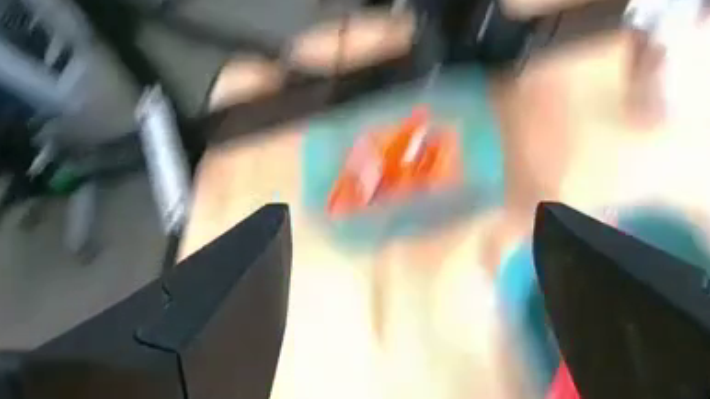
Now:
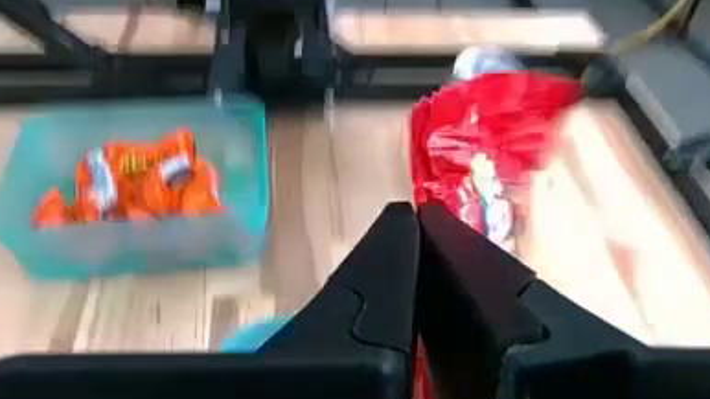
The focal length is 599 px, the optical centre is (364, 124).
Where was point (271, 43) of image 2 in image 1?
[461, 24]
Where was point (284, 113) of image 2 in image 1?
[491, 72]
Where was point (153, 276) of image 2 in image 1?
[426, 229]
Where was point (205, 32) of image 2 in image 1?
[400, 30]
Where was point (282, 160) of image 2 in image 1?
[499, 117]
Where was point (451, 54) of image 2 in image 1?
out of view
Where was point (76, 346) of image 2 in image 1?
[389, 287]
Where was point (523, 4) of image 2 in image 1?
out of view
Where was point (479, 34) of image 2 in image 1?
out of view
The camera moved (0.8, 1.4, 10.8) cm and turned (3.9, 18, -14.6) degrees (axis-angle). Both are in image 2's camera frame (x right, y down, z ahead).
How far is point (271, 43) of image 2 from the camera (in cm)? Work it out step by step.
Match in image 1: (461, 24)
Lens distortion: small
With the camera's turn undone = (461, 24) rotated by (-3.9, -18, 14.6) degrees = (290, 69)
Parallax in y = 69 - 43 = 26 px
Pixels from centre = 69 - 124 = -55 px
Depth = (focal length * move down - pixels from centre * move ahead) / parallax = (599 * 1.4 - (-55) * 10.8) / 26 = (838.6 - (-594)) / 26 = 1432.6 / 26 = 55.1 cm
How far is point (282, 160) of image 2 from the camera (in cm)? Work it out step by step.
Match in image 1: (499, 117)
Lens distortion: small
With the camera's turn undone = (499, 117) rotated by (-3.9, -18, 14.6) degrees = (303, 167)
Parallax in x = 303 - 282 = 21 px
Pixels from centre = 303 - 364 = -61 px
Depth = (focal length * move right - pixels from centre * move ahead) / parallax = (599 * 0.8 - (-61) * 10.8) / 21 = (479.2 - (-658.8)) / 21 = 1138 / 21 = 54.2 cm
